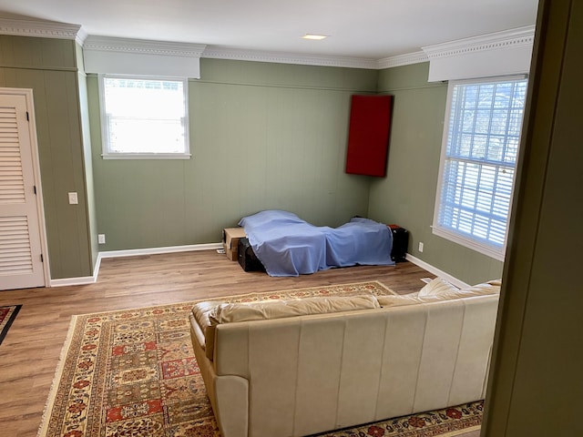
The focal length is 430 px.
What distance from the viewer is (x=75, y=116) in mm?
4406

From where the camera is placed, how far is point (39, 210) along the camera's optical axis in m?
4.46

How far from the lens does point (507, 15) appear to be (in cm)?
338

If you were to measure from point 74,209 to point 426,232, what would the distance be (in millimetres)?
4167

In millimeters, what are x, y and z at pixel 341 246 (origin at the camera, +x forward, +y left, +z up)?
(5562, -647, -362)

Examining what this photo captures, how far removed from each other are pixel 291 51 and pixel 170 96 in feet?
5.59

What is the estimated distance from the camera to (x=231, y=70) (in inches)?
226

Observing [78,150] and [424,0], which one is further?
[78,150]

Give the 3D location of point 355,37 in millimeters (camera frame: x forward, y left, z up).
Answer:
(4523, -680, 1915)

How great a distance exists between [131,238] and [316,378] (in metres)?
4.13

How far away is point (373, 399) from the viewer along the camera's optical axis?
252cm

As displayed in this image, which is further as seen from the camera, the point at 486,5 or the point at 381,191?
the point at 381,191

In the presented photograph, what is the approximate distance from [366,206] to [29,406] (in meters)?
5.18

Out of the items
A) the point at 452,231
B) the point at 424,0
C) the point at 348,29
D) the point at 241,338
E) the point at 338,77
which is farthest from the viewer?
the point at 338,77

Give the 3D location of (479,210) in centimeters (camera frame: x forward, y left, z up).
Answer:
(458, -202, 8)

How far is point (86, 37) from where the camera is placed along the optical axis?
16.0 ft

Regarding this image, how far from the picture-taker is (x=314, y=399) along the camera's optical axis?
2.39 meters

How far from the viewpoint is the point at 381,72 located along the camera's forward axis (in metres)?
6.35

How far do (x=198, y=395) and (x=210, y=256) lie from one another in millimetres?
3050

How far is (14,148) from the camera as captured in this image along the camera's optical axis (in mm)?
4273

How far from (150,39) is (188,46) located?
46 centimetres

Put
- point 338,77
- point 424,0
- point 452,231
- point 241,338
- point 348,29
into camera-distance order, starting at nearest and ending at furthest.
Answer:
point 241,338 < point 424,0 < point 348,29 < point 452,231 < point 338,77

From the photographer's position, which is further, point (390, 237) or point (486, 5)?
point (390, 237)
